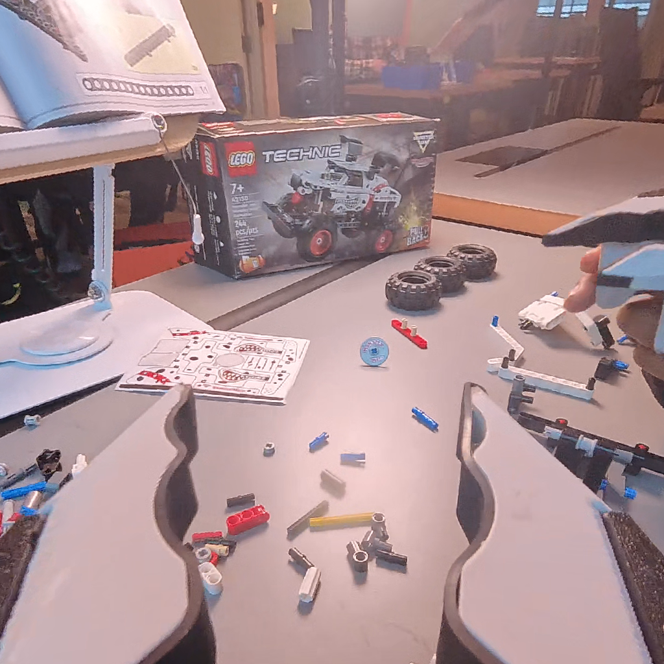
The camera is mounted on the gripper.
i need the depth for the spot at pixel (498, 284) around 60.0 cm
Estimate the distance from the camera to the spot at pixel (472, 126). around 418.3 cm
quick q: the spot at pixel (318, 286) farther from cam than the spot at pixel (272, 82)? Return a boolean. false
The spot at pixel (368, 205) vs the spot at pixel (139, 367): is the first one farther from the camera? Return a boolean. true
